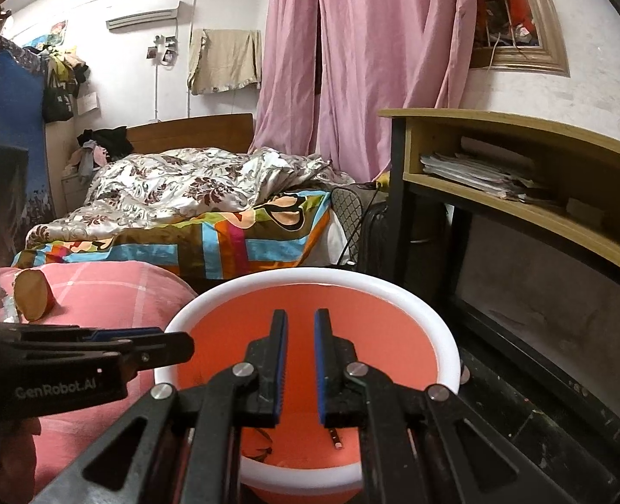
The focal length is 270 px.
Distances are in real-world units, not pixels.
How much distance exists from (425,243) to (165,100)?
8.816 feet

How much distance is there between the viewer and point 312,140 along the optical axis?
1.56m

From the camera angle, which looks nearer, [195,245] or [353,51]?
[195,245]

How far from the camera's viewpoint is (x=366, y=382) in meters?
0.07

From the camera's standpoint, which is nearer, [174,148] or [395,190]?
[395,190]

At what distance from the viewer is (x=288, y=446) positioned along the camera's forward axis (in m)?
0.37

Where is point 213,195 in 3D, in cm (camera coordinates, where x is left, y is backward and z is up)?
(33.4, -86.3, 19.7)

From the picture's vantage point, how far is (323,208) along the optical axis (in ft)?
2.54

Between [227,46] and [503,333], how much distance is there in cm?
307.9

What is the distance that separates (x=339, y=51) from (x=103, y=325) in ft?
4.61

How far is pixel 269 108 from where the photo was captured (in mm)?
1486

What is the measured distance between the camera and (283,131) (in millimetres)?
1531

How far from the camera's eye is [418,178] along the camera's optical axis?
0.50 meters

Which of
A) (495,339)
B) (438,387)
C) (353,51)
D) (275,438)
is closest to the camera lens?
(438,387)

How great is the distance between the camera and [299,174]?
41.79 inches

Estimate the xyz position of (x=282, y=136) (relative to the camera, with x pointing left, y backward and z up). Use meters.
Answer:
(0.166, -1.550, 0.730)

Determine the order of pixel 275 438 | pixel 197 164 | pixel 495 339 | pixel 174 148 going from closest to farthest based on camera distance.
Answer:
pixel 275 438 < pixel 495 339 < pixel 197 164 < pixel 174 148

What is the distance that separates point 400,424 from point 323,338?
0.05 m

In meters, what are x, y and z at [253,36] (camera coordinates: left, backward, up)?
(0.557, -2.044, 2.269)

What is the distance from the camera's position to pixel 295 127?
4.929 feet

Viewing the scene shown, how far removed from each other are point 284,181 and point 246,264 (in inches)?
17.30

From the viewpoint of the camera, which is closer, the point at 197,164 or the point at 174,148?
the point at 197,164

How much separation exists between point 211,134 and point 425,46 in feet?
7.52
